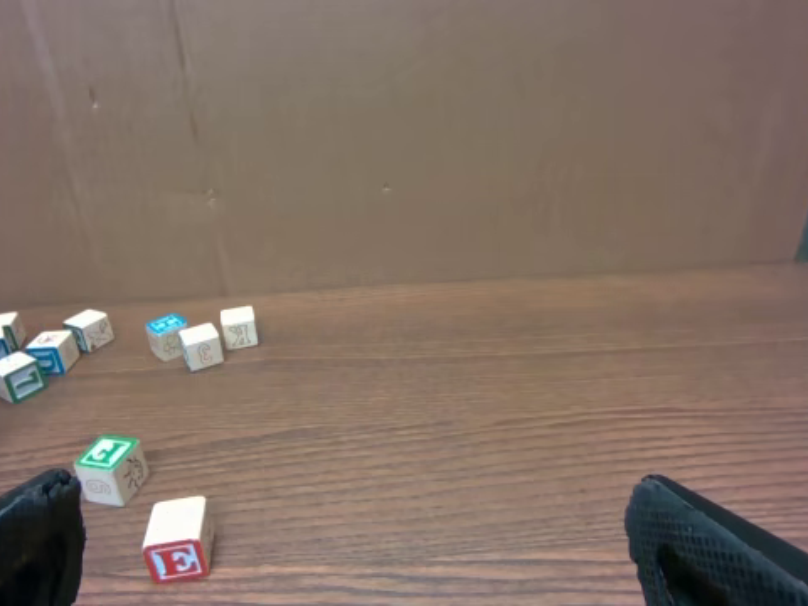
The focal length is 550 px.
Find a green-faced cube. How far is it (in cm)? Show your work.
Location: (19, 379)
Edge pixels: (7, 358), (26, 397)
Span in pixels = √((26 - 7)² + (397 - 358)²) = 43 px
True span ≈ 3.7 cm
Distance = focal length · true span / span in pixels = 550 · 3.7 / 43 = 47.3 cm
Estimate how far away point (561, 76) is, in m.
0.536
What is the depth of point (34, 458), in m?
0.396
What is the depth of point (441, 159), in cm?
57.2
